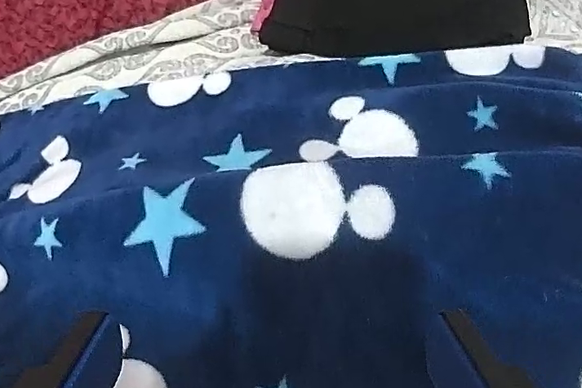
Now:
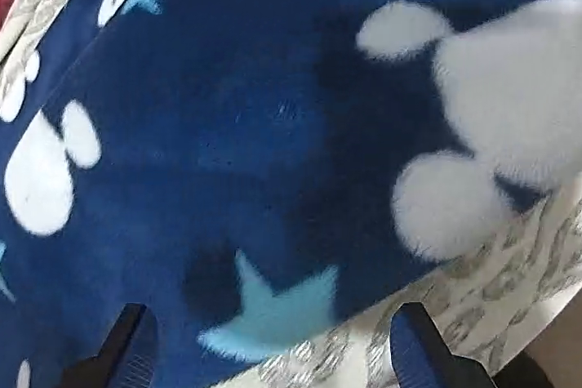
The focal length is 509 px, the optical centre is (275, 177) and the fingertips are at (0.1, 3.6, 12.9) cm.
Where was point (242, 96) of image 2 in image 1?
[519, 275]
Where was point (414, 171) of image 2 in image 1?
out of view
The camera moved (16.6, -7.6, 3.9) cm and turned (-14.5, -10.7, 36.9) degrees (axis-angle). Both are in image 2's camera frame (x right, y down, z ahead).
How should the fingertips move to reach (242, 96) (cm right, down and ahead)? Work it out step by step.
In image 1: (519, 275)
Lens distortion: too large to triangulate
Depth by eye ≈ 16.9 cm
Right of the camera = (x - centre x) × depth / focal length = (242 - 275) × 16.9 / 509 = -1.1 cm
Down from the camera = (y - centre y) × depth / focal length = (96 - 177) × 16.9 / 509 = -2.7 cm
Offset = (right, down, depth) - fingertips = (-1.1, -2.7, 16.9) - (0.1, 3.6, 12.9) = (-1.2, -6.3, 4.0) cm
If I closed now, would that point be between the fingertips? no
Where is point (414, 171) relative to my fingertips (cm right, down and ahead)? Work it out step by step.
In image 1: out of view, so can't triangulate
Depth by eye ≈ 13.5 cm
Right of the camera = (x - centre x) × depth / focal length = (414 - 275) × 13.5 / 509 = 3.7 cm
Down from the camera = (y - centre y) × depth / focal length = (171 - 177) × 13.5 / 509 = -0.2 cm
Offset = (right, down, depth) - fingertips = (3.7, -0.2, 13.5) - (0.1, 3.6, 12.9) = (3.6, -3.8, 0.6) cm
If I closed now, would that point be between the fingertips? no
